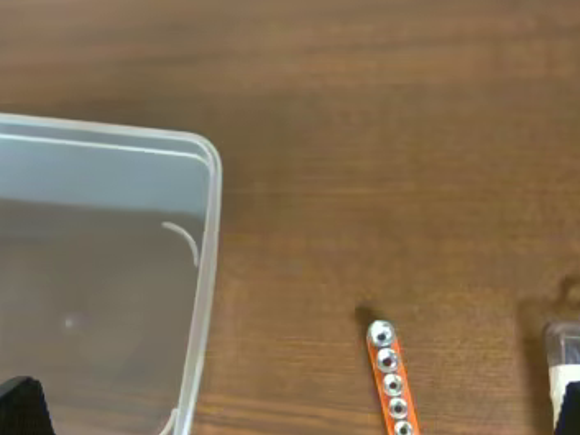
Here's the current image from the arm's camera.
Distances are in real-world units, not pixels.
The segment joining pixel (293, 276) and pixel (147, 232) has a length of 11.7 cm.
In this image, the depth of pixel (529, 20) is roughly 41.8 cm.
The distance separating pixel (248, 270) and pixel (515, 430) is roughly 19.2 cm.
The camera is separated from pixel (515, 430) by 30.3 cm.
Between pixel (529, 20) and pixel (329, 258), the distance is 25.3 cm.
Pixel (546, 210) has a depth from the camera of 35.3 cm.
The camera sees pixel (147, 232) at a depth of 39.8 cm.
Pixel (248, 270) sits 37.3 cm from the camera.
